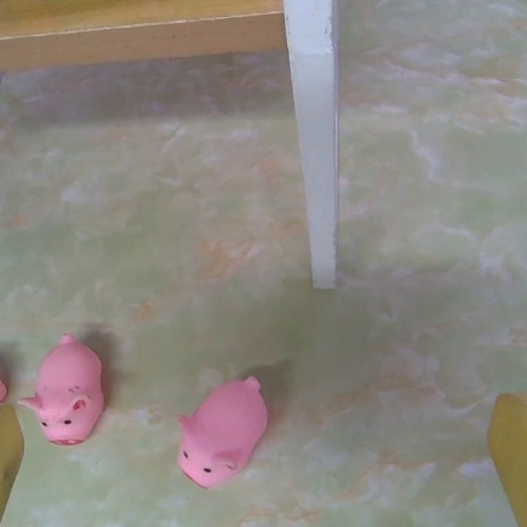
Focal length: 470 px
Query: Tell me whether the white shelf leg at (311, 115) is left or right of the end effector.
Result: Right for the white shelf leg at (311, 115).
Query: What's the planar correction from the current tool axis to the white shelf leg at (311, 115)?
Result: Go 0.7 inches right and 1.8 inches up.
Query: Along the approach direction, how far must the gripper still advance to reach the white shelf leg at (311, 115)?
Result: Around 3.1 inches to go.
